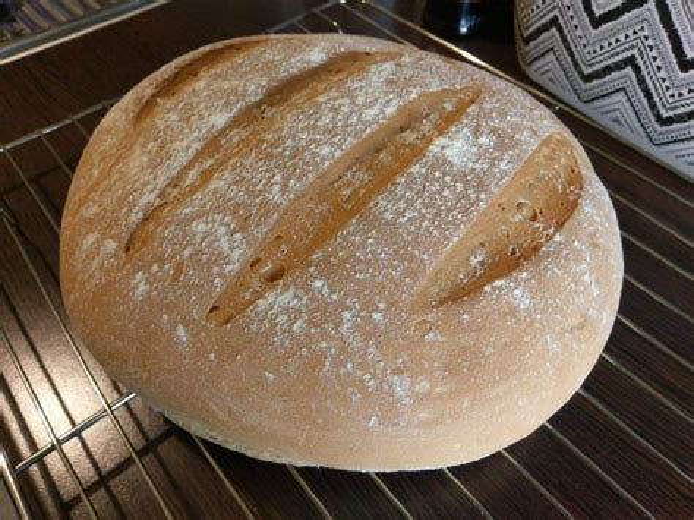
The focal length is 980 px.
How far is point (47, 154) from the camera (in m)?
0.59
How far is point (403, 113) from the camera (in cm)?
47.6
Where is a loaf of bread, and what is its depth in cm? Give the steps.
Position in the image: (341, 251)
Edge pixels: (65, 211), (618, 295)
Size in pixels = √((618 − 65)² + (295 − 211)²) = 559 px
Real size ≈ 25.0 cm
Distance from the camera = focal length × real size / size in pixels = 980 × 25.0 / 559 = 43.8 cm
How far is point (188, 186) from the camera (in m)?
0.46
